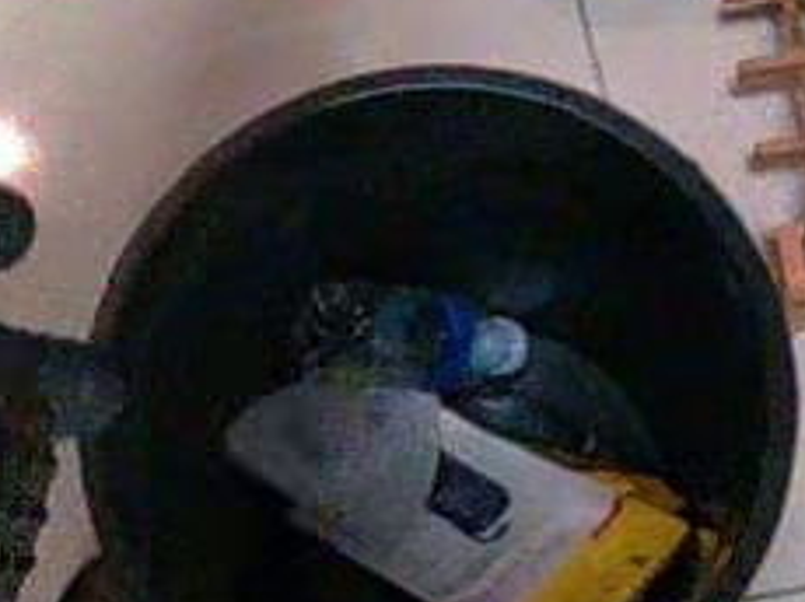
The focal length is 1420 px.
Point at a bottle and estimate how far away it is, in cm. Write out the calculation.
Position in the image: (379, 334)
Edges: (405, 388), (421, 288)
Span in the image = √((421 - 405)² + (388 - 288)²) = 101 px
True span ≈ 4.7 cm
Depth = focal length · true span / span in the image = 1420 · 4.7 / 101 = 66.1 cm
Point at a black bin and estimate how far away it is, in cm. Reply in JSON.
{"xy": [194, 327], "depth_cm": 56.0}
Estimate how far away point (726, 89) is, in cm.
73.1
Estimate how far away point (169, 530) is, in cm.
52.6
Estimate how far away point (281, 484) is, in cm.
64.6
